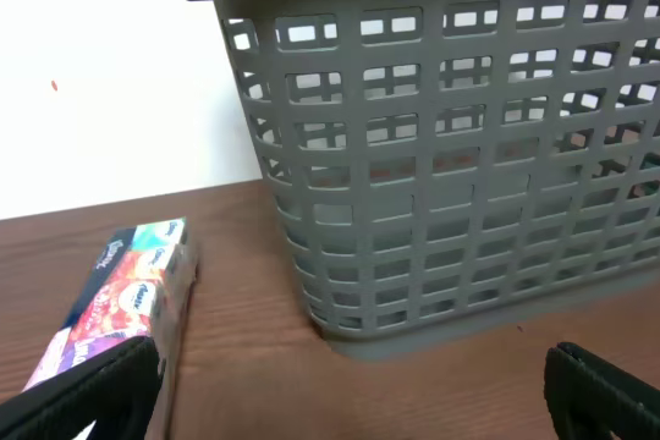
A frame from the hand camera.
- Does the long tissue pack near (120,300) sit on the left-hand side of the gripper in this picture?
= yes
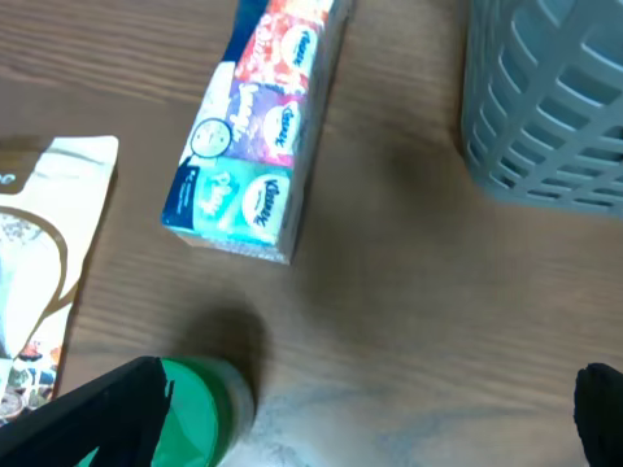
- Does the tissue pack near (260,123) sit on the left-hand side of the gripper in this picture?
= yes
